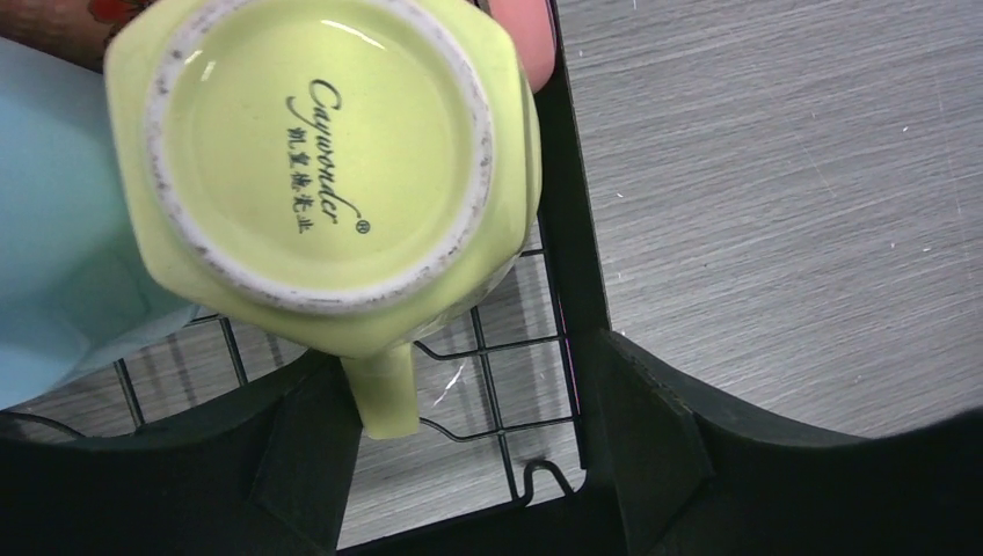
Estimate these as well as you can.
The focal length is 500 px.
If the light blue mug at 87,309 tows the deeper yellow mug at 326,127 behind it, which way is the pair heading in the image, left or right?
Left
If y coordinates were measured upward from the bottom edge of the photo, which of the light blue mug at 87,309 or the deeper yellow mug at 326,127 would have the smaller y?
The light blue mug
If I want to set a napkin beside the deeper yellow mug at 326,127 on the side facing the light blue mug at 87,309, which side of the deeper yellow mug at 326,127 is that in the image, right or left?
Left
